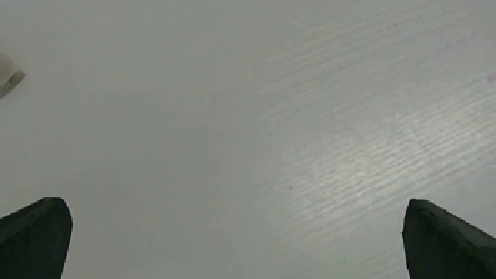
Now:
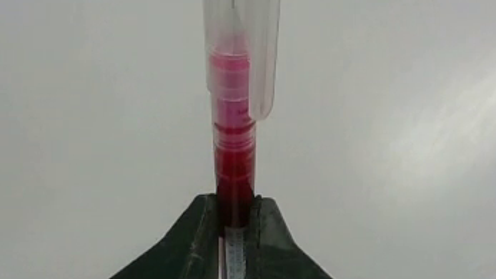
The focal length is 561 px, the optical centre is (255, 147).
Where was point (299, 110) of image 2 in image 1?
out of view
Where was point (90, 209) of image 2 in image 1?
out of view
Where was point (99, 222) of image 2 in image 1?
out of view
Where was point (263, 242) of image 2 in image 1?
on the gripper
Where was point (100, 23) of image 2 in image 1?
out of view
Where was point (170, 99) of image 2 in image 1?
out of view
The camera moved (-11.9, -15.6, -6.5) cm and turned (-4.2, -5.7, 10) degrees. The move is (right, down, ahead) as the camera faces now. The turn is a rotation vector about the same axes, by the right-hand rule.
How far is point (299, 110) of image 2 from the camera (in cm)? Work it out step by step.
Match in image 1: out of view, so can't triangulate
Depth ≈ 41.8 cm
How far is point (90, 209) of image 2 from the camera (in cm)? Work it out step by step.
Match in image 1: out of view, so can't triangulate
Depth ≈ 42.7 cm
